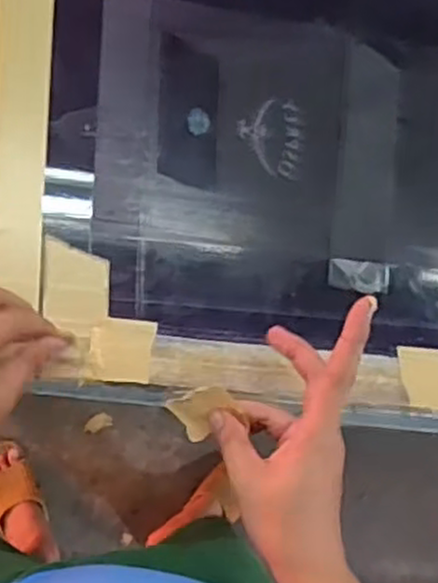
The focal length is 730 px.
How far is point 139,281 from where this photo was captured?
21.30 inches

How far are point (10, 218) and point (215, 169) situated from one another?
159 millimetres

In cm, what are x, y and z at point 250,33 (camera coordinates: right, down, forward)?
(2.0, -18.9, 61.7)

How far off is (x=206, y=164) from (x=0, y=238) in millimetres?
165

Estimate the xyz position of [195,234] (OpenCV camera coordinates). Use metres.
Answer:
(-0.019, -0.038, 0.561)

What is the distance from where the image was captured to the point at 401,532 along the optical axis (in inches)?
61.66

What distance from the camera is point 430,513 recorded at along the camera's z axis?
5.104 feet

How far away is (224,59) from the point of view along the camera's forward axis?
60.8 cm

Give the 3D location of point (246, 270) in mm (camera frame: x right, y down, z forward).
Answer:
(19, -11, 564)

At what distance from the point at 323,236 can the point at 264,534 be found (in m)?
0.247

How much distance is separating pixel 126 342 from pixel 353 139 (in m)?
0.242

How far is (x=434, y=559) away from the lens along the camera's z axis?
1.550m

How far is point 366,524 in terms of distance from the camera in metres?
1.573

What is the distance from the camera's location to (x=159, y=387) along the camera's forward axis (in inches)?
20.91

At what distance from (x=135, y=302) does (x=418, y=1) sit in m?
0.340

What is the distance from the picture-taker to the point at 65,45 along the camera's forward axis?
0.569 meters

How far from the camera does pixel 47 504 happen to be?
1.247 m
